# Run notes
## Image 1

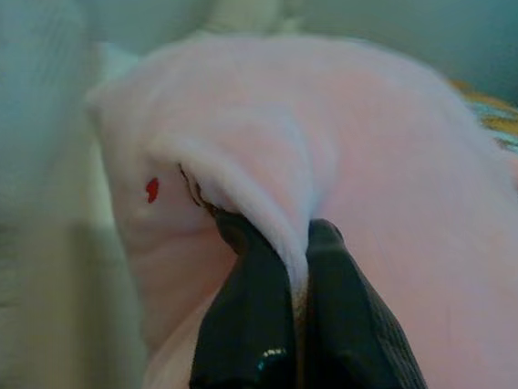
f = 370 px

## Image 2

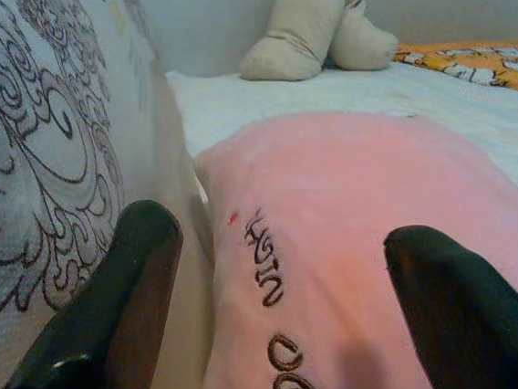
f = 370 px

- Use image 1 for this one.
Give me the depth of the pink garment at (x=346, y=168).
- 5 in.
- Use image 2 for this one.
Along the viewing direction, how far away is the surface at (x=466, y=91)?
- 36 in.
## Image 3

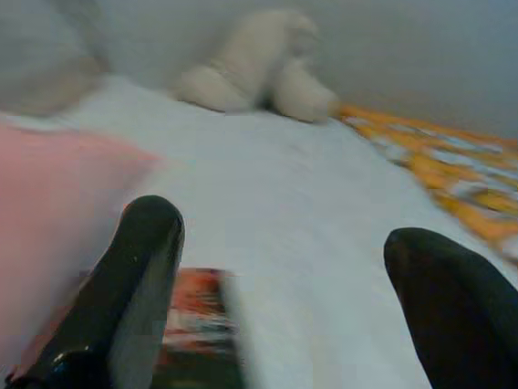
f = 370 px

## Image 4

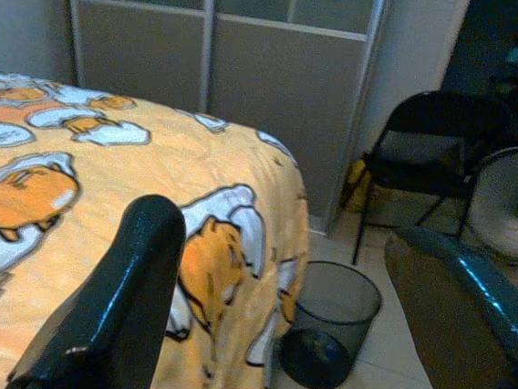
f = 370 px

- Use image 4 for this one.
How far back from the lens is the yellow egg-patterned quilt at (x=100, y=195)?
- 17 in.
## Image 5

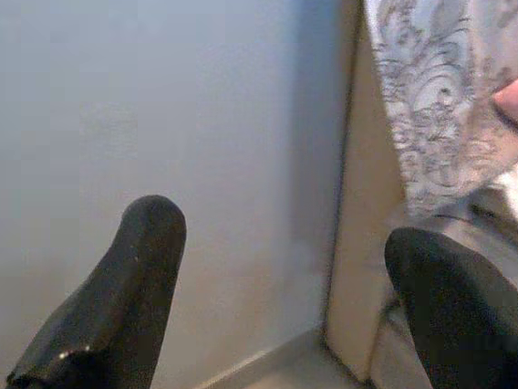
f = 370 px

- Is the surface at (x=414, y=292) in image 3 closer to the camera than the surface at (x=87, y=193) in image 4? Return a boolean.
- True
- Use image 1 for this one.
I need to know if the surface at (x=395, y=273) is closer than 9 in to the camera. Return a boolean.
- True
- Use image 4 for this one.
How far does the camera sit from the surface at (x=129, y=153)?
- 22 in.
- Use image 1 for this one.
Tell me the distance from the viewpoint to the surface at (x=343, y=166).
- 5 in.
